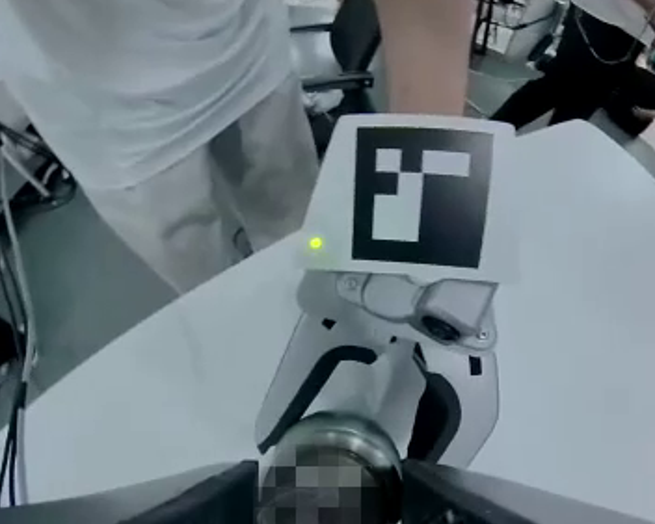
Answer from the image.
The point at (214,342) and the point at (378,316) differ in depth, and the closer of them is the point at (378,316).
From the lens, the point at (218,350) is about 226 mm away.
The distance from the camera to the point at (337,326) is 136 mm.
